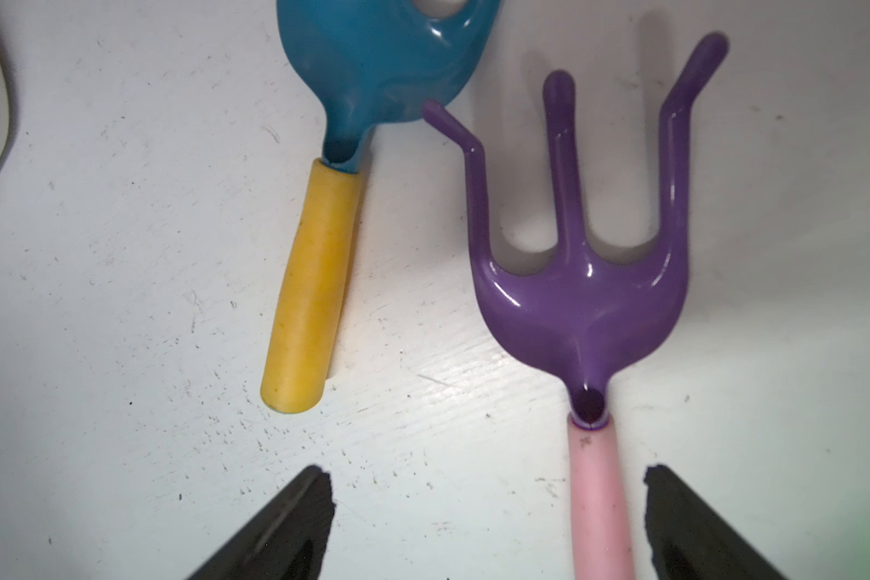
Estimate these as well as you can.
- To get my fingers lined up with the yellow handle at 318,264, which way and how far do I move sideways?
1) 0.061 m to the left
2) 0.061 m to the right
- 1
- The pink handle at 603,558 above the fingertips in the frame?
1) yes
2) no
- 2
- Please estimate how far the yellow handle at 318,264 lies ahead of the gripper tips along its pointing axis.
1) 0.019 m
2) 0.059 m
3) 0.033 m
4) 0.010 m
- 2
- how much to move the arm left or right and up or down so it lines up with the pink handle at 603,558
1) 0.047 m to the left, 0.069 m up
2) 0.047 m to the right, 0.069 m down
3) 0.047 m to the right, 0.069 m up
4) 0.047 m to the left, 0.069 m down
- 2
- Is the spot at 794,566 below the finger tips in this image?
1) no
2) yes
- 2
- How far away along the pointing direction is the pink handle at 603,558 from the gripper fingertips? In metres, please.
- 0.020 m
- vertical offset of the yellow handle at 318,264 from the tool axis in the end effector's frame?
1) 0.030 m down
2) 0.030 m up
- 2
